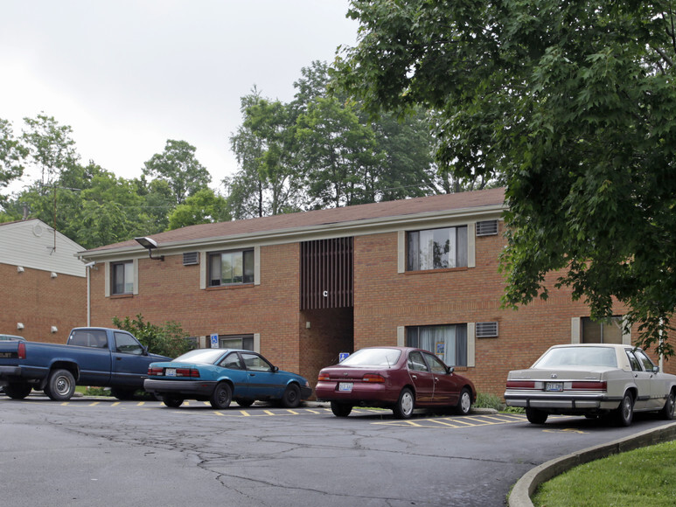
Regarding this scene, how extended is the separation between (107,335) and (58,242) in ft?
78.1

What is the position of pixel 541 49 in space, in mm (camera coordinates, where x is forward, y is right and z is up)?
(8492, 2063, 2071)

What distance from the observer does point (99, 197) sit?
63.7 m

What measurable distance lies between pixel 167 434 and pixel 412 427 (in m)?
4.58

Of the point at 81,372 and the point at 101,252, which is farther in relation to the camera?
the point at 101,252

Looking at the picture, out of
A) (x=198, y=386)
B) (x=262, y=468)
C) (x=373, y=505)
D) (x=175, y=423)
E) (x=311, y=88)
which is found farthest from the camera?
(x=311, y=88)

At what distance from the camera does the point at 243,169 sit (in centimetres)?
5881

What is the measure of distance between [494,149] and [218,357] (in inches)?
475

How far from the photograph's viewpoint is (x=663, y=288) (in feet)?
28.7

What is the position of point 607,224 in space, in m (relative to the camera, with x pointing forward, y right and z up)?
(7.84, 2.54, 0.28)

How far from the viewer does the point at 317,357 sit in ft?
96.7

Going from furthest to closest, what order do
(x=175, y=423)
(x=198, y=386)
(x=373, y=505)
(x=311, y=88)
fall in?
(x=311, y=88)
(x=198, y=386)
(x=175, y=423)
(x=373, y=505)

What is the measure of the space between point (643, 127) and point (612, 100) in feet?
2.55

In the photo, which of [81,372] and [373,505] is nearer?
[373,505]

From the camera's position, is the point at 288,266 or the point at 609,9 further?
the point at 288,266

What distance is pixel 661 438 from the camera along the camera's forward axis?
40.9ft

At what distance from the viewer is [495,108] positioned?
903cm

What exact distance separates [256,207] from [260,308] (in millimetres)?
29447

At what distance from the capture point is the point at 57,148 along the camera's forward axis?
226 ft

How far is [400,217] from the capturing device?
26.1 meters

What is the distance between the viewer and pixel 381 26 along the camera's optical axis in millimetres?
9065

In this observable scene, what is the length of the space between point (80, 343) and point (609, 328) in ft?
45.2

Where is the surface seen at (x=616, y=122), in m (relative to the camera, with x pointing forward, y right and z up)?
(7.41, 2.48, 1.17)
